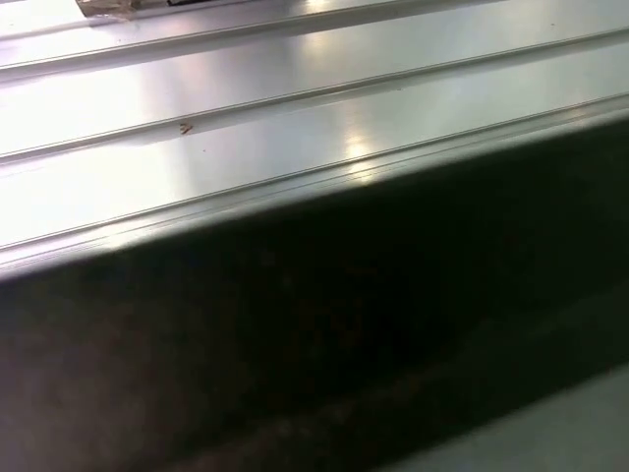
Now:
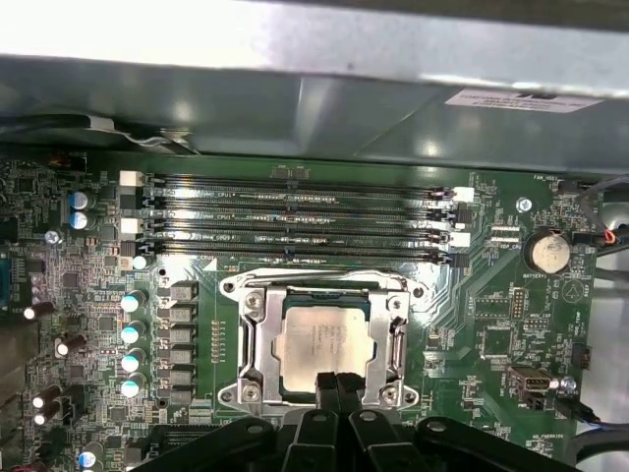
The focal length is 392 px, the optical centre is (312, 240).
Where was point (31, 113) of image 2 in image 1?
out of view
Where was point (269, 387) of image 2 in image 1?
out of view
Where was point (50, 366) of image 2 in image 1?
out of view
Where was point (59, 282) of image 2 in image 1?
out of view
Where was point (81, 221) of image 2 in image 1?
out of view
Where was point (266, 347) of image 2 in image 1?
out of view
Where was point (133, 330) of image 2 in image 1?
out of view
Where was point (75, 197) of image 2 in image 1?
out of view
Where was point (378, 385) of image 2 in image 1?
out of view
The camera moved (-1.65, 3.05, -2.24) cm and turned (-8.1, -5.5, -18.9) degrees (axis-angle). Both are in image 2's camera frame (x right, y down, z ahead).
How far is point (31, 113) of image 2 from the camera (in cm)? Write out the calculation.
Match in image 1: out of view, so can't triangulate
Estimated depth: about 11.9 cm
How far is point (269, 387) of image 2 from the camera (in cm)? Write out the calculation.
Match in image 1: out of view, so can't triangulate
Estimated depth: about 18.9 cm
